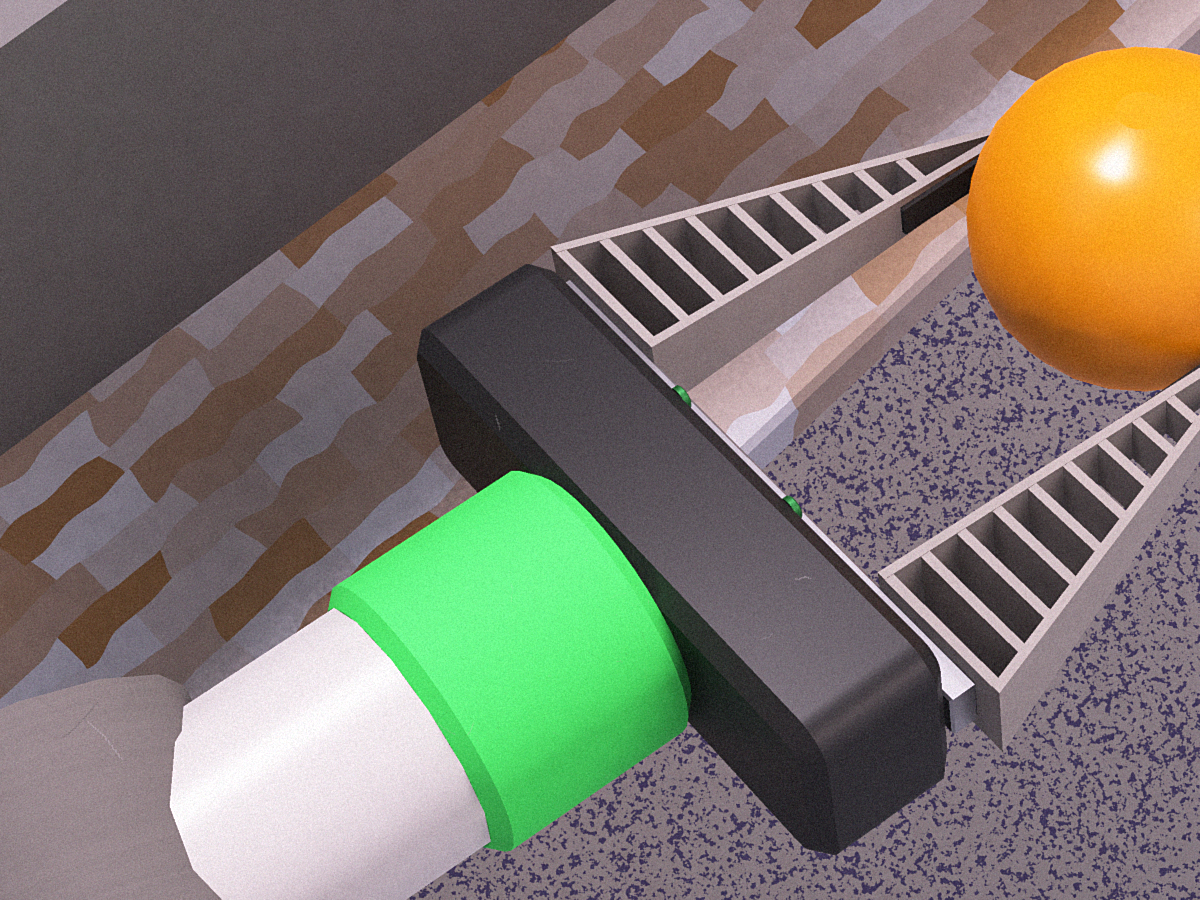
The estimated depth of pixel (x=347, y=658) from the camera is 590 mm.
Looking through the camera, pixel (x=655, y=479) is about 610 mm away.
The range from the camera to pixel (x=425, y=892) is 1399 mm.
